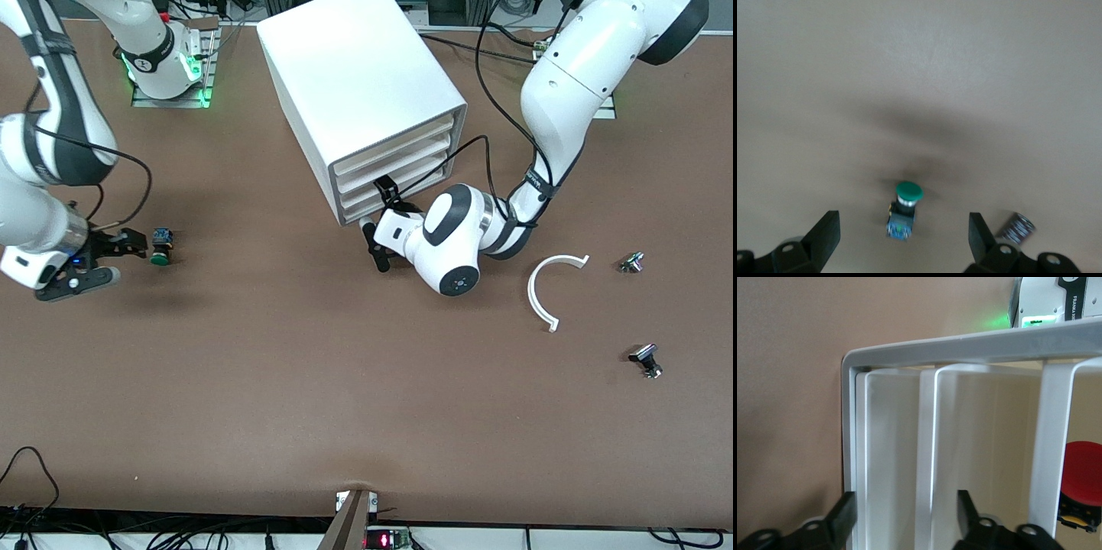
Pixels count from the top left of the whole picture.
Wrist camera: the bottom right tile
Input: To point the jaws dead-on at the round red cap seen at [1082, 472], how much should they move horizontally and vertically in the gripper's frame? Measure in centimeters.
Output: 9.9 right; 3.5 up
